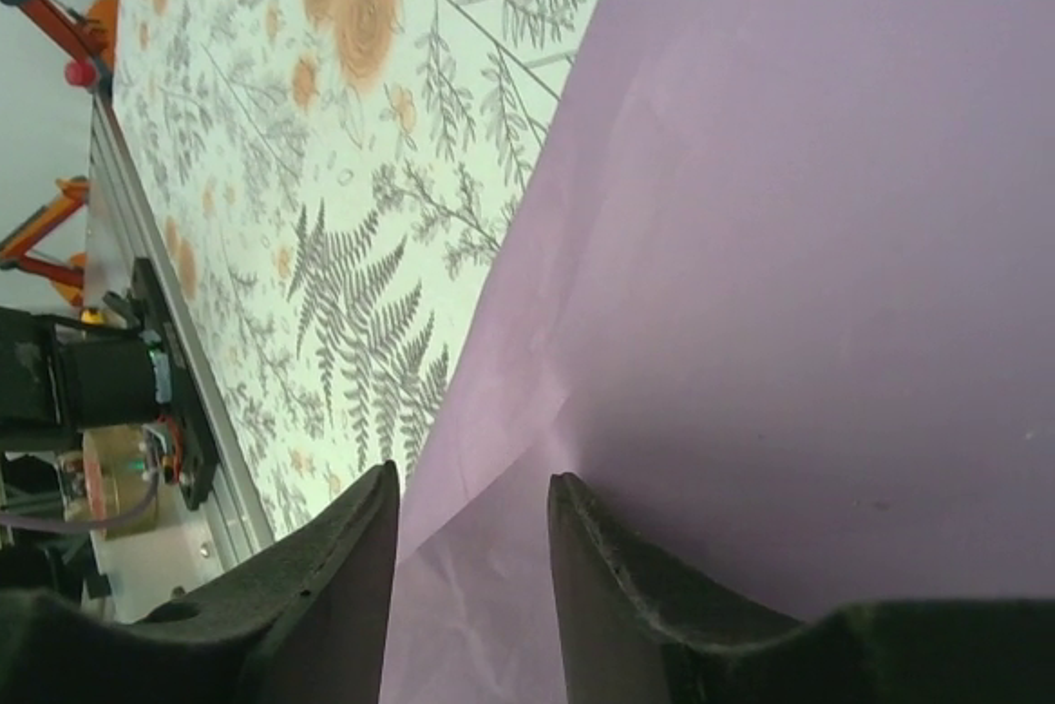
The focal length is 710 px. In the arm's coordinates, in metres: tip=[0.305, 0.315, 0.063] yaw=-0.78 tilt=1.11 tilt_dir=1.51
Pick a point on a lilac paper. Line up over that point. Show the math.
Lilac paper: pixel (768, 313)
Spot straight below the gripper: (602, 460)
Gap right in the picture: about 0.040 m
Gap up in the picture: about 0.037 m
Picture right, in the arm's axes = (cos(yaw), sin(yaw)) = (cos(-0.78), sin(-0.78)) = (0.711, -0.703)
Picture up, in the arm's axes = (-sin(yaw), cos(yaw)) = (0.703, 0.711)
Move = gap right * picture right + gap up * picture up = 0.040 * (0.711, -0.703) + 0.037 * (0.703, 0.711) = (0.054, -0.002) m
Goal = tip + move = (0.305, 0.315) + (0.054, -0.002) = (0.359, 0.313) m
Distance to move = sqrt(0.054^2 + (-0.002)^2) = 0.054 m
Lined up before the move (within 0.02 m)? 0.054 >= 0.02, so no
